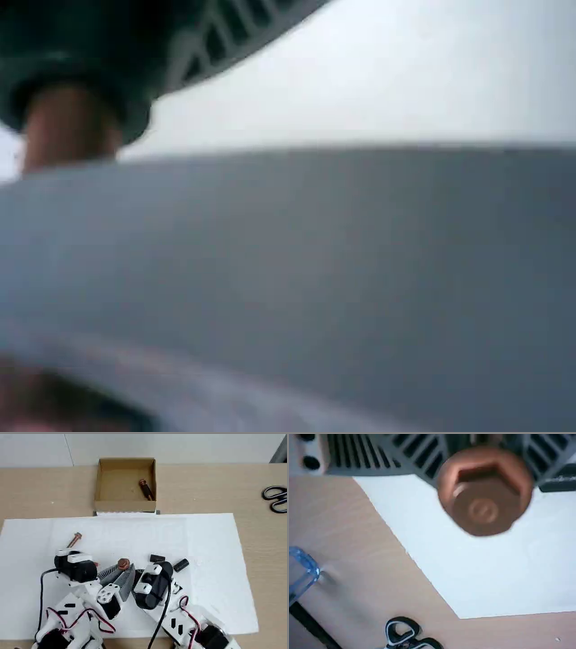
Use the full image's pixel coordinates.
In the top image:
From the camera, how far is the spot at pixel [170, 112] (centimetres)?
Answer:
40.8
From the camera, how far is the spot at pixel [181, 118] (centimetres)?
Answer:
40.8
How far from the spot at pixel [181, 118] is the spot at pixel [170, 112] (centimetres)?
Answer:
1.3
